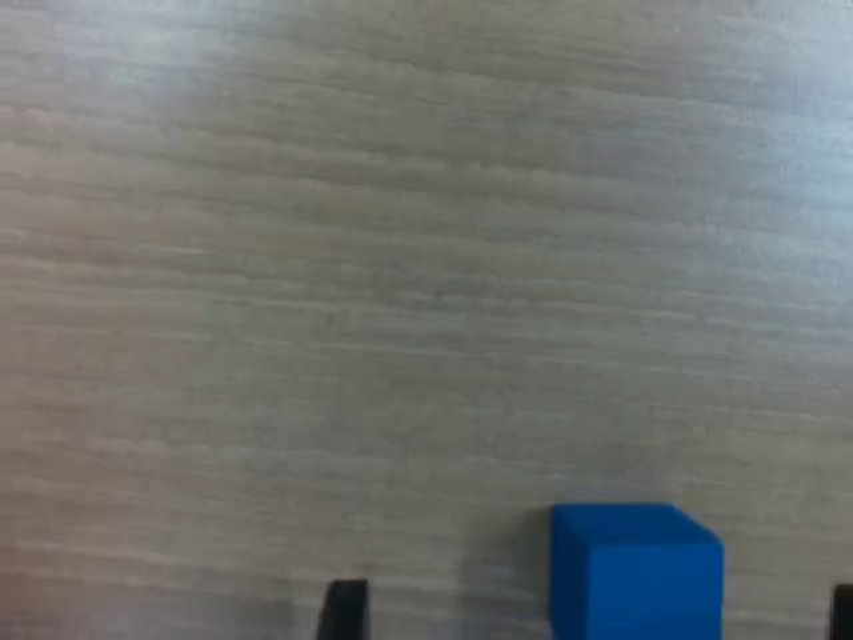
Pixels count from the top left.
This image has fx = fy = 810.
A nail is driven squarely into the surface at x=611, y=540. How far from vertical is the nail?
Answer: 89°
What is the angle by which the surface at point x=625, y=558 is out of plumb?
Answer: 81°
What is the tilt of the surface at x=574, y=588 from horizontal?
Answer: 89°
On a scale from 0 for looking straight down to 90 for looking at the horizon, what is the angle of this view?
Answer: 7°
